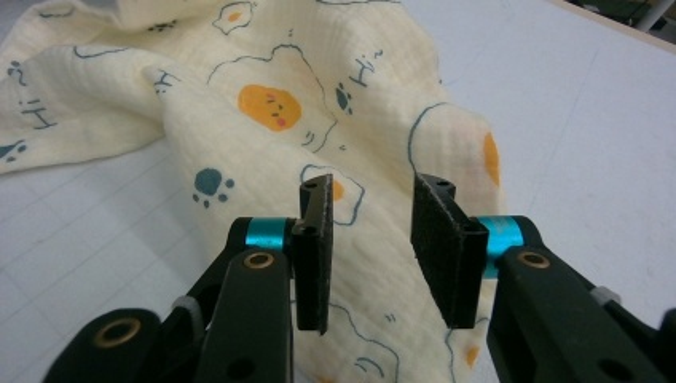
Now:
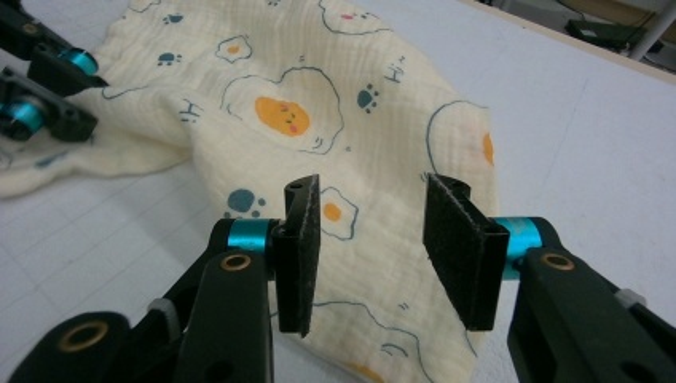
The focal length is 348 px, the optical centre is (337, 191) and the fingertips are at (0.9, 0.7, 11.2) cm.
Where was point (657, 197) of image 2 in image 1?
[667, 175]
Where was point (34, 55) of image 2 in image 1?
out of view
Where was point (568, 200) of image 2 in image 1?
[575, 178]
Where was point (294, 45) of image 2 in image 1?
[285, 15]
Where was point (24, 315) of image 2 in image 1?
out of view
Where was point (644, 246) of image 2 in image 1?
[653, 227]
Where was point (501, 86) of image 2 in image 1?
[506, 59]
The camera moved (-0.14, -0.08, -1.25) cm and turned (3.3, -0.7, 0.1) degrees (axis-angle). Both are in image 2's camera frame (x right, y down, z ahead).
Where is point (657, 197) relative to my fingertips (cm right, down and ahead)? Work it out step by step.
Same point in image 1: (667, 175)
Lens distortion: small
With the camera's turn undone = (667, 175) rotated by (-3.3, 0.7, -0.1) degrees = (675, 194)
Shift in x = 675 - 657 = 18 px
Pixels from centre = 675 - 337 = 338 px
Depth = (focal length * move right - pixels from centre * move ahead) / shift = (348 * (-0.14) - 338 * (-1.25)) / 18 = (-48.72 - (-422.5)) / 18 = 373.78 / 18 = 20.8 cm
Right of the camera ≈ 19.3 cm
Down from the camera ≈ 0.4 cm
Offset = (right, down, depth) - fingertips = (19.3, 0.4, 20.8) - (0.9, 0.7, 11.2) = (18.4, -0.3, 9.6) cm
If I closed now, would that point be between the fingertips? no
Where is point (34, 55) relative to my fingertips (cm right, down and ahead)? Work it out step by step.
Same point in image 1: out of view, so can't triangulate
Depth by eye ≈ 17.8 cm
Right of the camera ≈ -15.7 cm
Down from the camera ≈ -7.0 cm
Offset = (right, down, depth) - fingertips = (-15.7, -7.0, 17.8) - (0.9, 0.7, 11.2) = (-16.6, -7.7, 6.6) cm
If I closed now, would that point be between the fingertips? no
